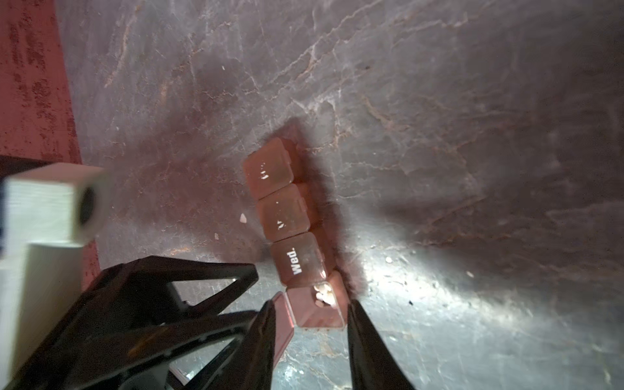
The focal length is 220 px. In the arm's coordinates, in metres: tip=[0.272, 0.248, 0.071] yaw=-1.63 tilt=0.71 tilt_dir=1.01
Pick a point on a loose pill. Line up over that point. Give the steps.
Loose pill: at (324, 295)
Spot straight below the gripper: (359, 263)
Offset right in the picture ≈ -0.013 m
Offset up in the picture ≈ -0.014 m
Picture right, in the arm's axes = (cos(yaw), sin(yaw)) = (cos(-1.63), sin(-1.63)) = (-0.059, -0.998)
Picture up, in the arm's axes = (-sin(yaw), cos(yaw)) = (0.998, -0.059)
Move = offset right × picture right + offset up × picture up = -0.013 × (-0.059, -0.998) + (-0.014) × (0.998, -0.059) = (-0.013, 0.014) m
New position = tip + move = (0.272, 0.248) + (-0.013, 0.014) = (0.259, 0.262) m
Length of the move = √((-0.013)² + 0.014²) = 0.019 m
Lined up already (within 0.02 m)? 0.019 < 0.02, so yes
